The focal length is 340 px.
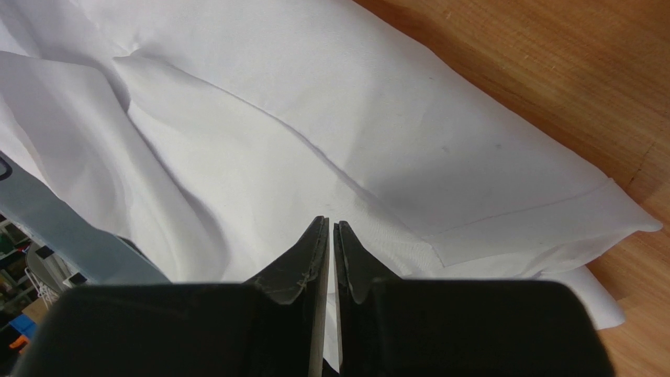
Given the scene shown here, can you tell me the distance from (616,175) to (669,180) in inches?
0.56

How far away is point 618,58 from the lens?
10.5cm

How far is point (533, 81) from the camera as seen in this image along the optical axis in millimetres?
120

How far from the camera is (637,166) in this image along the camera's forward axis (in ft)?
0.39

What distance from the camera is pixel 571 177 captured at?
10.8 centimetres

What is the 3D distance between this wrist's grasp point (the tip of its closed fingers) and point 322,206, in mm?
32

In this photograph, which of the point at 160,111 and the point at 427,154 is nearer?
the point at 427,154

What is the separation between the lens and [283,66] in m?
0.14

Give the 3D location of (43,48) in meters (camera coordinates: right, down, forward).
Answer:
(-0.220, -0.106, 0.255)

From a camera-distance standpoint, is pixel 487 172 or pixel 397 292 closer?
pixel 397 292

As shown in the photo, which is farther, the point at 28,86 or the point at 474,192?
the point at 28,86

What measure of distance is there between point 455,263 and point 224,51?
14.6 cm

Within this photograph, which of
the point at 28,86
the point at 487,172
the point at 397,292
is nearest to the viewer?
the point at 397,292

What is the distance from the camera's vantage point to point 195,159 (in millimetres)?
235

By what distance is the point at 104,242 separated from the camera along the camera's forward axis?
51.8 cm

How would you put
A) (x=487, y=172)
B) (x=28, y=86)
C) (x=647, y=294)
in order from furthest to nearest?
(x=28, y=86) → (x=647, y=294) → (x=487, y=172)

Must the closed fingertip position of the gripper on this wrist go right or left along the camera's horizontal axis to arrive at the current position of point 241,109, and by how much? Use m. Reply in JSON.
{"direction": "left", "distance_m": 0.043}

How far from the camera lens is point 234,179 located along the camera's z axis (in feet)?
0.71

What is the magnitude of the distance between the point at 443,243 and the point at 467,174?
1.72 inches

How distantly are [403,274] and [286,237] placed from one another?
7.7 cm

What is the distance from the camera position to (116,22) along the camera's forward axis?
187mm

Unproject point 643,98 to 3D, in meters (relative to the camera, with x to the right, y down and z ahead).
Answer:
(0.100, -0.029, 0.108)

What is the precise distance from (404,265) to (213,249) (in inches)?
6.86

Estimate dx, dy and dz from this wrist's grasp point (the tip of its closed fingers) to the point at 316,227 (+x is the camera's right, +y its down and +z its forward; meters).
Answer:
(-0.005, -0.001, -0.018)

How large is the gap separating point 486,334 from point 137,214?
31.7cm

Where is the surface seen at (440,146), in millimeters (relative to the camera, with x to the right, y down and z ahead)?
(39, -15, 119)

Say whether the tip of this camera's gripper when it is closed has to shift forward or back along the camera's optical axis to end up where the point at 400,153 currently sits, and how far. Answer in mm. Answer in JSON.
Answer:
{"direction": "back", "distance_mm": 20}
